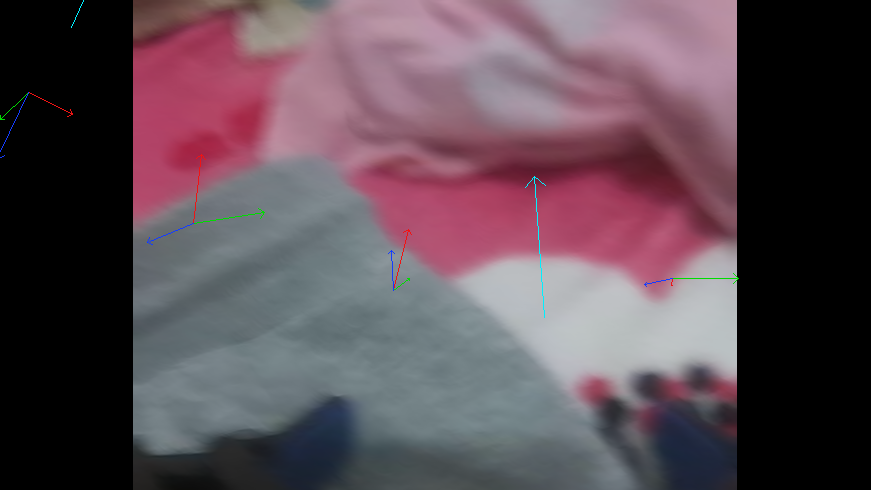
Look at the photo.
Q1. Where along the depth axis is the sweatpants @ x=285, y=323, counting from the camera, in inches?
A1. Approx. 7.0 in

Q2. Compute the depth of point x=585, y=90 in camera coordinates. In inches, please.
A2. Approx. 7.5 in

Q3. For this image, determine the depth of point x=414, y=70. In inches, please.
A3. Approx. 8.5 in

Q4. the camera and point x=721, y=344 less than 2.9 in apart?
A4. No

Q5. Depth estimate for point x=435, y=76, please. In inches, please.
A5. Approx. 8.4 in

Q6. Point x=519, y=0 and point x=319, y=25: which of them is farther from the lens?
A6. Point x=319, y=25

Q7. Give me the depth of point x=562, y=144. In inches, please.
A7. Approx. 8.3 in

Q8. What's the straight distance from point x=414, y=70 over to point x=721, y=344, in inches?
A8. Approx. 6.2 in

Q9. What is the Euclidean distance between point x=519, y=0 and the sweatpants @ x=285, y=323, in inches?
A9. Approx. 6.0 in

